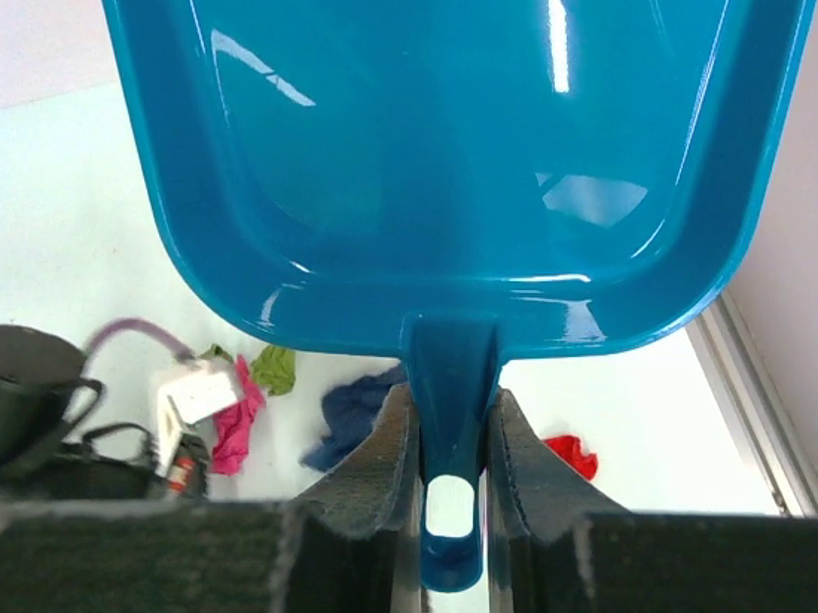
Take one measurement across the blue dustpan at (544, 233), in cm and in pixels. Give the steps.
Actual size ≈ 11.2 cm
Opposite edges: (159, 233), (753, 233)
Size in the image = 753 - 159 = 594 px
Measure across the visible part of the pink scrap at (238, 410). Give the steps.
Actual size ≈ 8.7 cm
Opposite edges: (217, 473), (251, 376)
Size in the image = sqrt((251 - 217)^2 + (473 - 376)^2) = 103 px
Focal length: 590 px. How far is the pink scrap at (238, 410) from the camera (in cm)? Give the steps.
Distance = focal length * actual size / size in the image = 590 * 8.7 / 103 = 49.8 cm
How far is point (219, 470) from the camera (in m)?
0.485
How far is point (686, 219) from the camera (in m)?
0.130
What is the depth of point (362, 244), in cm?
13.2
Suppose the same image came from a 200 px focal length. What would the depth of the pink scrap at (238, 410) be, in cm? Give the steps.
Distance = focal length * actual size / size in the image = 200 * 8.7 / 103 = 16.9 cm
